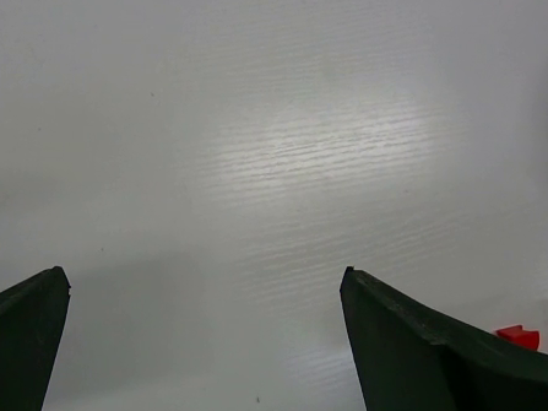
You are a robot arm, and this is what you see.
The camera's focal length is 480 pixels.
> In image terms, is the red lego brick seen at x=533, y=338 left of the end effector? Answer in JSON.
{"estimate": false}
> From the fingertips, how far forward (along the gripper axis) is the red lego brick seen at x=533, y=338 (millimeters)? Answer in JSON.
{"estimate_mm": 59}
